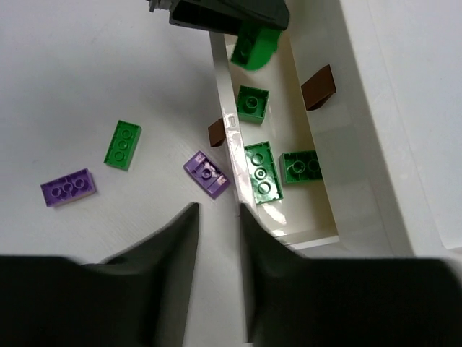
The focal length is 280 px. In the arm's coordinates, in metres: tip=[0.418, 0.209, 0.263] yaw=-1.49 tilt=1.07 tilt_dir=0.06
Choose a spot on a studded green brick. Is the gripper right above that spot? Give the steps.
Studded green brick: at (300, 168)
Spot straight below the gripper: (219, 221)
Gap right in the picture ≈ 0.085 m
Gap up in the picture ≈ 0.053 m
Picture right, in the arm's axes = (cos(yaw), sin(yaw)) = (cos(-1.49), sin(-1.49)) = (0.081, -0.997)
Picture up, in the arm's axes = (-sin(yaw), cos(yaw)) = (0.997, 0.081)
Move = gap right * picture right + gap up * picture up = 0.085 * (0.081, -0.997) + 0.053 * (0.997, 0.081) = (0.060, -0.080) m
Goal = tip + move = (0.418, 0.209) + (0.060, -0.080) = (0.478, 0.129) m
Length of the move = sqrt(0.060^2 + (-0.080)^2) = 0.100 m
Lined up (within 0.02 m)? 0.100 >= 0.02, so no
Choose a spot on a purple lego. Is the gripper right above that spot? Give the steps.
Purple lego: at (68, 188)
Spot straight below the gripper: (219, 221)
Gap right in the picture ≈ -0.202 m
Gap up in the picture ≈ 0.039 m
Picture right, in the arm's axes = (cos(yaw), sin(yaw)) = (cos(-1.49), sin(-1.49)) = (0.081, -0.997)
Picture up, in the arm's axes = (-sin(yaw), cos(yaw)) = (0.997, 0.081)
Move = gap right * picture right + gap up * picture up = -0.202 * (0.081, -0.997) + 0.039 * (0.997, 0.081) = (0.023, 0.205) m
Goal = tip + move = (0.418, 0.209) + (0.023, 0.205) = (0.441, 0.414) m
Length of the move = sqrt(0.023^2 + 0.205^2) = 0.206 m
Lined up (within 0.02 m)? 0.206 >= 0.02, so no
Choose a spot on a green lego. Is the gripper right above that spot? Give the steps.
Green lego: at (260, 163)
Spot straight below the gripper: (219, 221)
Gap right in the picture ≈ 0.043 m
Gap up in the picture ≈ 0.060 m
Picture right, in the arm's axes = (cos(yaw), sin(yaw)) = (cos(-1.49), sin(-1.49)) = (0.081, -0.997)
Picture up, in the arm's axes = (-sin(yaw), cos(yaw)) = (0.997, 0.081)
Move = gap right * picture right + gap up * picture up = 0.043 * (0.081, -0.997) + 0.060 * (0.997, 0.081) = (0.063, -0.038) m
Goal = tip + move = (0.418, 0.209) + (0.063, -0.038) = (0.481, 0.171) m
Length of the move = sqrt(0.063^2 + (-0.038)^2) = 0.074 m
Lined up (within 0.02 m)? 0.074 >= 0.02, so no
